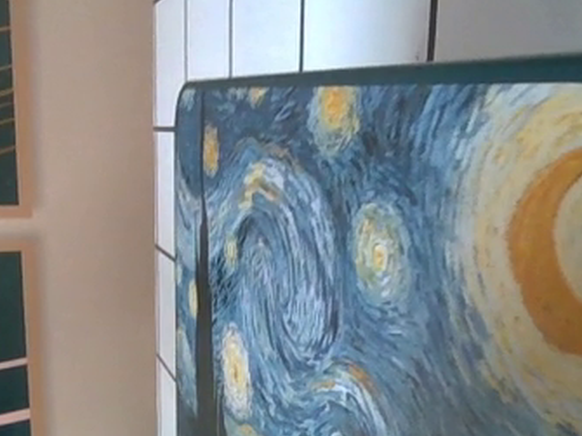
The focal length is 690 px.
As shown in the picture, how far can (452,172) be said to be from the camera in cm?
8.6

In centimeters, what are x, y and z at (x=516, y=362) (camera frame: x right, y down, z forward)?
(2.5, 1.6, 7.4)

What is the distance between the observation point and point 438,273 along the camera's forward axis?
0.089m

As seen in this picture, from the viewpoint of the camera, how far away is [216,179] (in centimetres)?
17.2

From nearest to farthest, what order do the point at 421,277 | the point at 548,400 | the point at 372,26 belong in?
the point at 548,400 → the point at 421,277 → the point at 372,26

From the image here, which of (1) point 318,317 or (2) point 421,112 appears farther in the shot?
(1) point 318,317

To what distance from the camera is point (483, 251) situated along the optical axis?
0.262 ft

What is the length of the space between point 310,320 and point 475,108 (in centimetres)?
5.6

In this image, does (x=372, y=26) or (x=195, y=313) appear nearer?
(x=195, y=313)

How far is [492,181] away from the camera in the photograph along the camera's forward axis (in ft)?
0.258

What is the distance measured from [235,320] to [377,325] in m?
0.065

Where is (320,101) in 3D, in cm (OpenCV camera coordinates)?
(0.5, -2.0, 12.2)

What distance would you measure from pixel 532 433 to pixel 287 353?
69 millimetres

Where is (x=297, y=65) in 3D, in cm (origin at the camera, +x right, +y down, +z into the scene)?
(0.3, -6.7, 31.1)

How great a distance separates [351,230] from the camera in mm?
110

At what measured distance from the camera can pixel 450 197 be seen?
3.39 inches

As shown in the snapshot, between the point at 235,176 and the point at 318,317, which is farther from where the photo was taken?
the point at 235,176

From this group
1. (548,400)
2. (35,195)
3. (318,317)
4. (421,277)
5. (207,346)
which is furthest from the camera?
(35,195)

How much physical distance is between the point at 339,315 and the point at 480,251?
0.128ft

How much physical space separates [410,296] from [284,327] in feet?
0.154

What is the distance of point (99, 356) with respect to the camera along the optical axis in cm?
67.5

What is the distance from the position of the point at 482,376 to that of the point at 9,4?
62.9cm

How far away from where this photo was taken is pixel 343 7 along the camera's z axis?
0.887 feet
